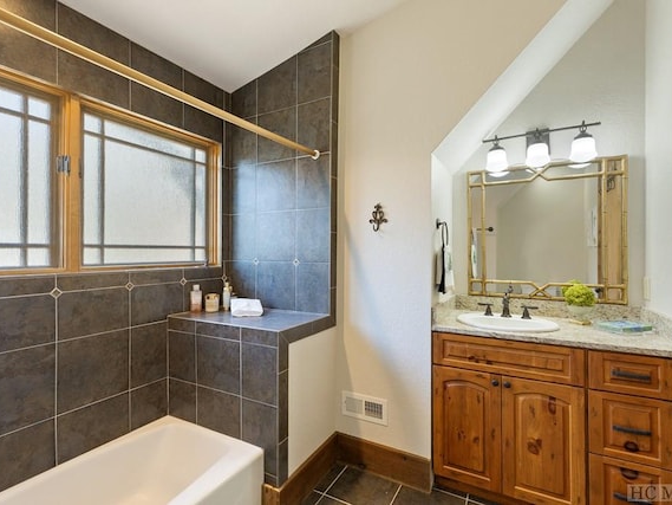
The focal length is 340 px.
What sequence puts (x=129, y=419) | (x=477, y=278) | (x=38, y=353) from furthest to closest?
(x=477, y=278) → (x=129, y=419) → (x=38, y=353)

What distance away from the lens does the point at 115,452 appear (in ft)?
5.67

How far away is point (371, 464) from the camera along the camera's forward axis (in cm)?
208

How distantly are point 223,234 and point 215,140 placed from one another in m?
0.67

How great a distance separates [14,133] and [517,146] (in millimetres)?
2813

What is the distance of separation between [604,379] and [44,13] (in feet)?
9.99

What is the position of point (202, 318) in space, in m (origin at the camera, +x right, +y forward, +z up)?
(-0.80, 2.01, -0.39)

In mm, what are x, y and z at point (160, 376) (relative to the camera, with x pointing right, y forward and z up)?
(-1065, 2028, -748)

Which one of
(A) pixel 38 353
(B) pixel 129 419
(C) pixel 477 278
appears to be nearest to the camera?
(A) pixel 38 353

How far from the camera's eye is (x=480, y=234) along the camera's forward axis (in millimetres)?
2445

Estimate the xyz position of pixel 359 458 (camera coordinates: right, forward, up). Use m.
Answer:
(0.14, 2.12, -1.27)

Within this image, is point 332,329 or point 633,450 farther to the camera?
point 332,329

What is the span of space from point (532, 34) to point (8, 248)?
8.81 feet

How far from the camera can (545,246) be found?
7.44 ft

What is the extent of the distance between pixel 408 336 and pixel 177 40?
85.1 inches

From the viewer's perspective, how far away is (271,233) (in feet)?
7.63

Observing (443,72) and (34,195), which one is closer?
(34,195)

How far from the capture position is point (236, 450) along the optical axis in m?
1.71

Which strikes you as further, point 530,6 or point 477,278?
point 477,278

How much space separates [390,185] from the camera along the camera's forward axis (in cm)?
206

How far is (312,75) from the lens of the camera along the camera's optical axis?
220 cm

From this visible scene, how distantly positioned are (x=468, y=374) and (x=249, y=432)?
1197 mm

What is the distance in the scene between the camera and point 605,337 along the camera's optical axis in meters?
1.69
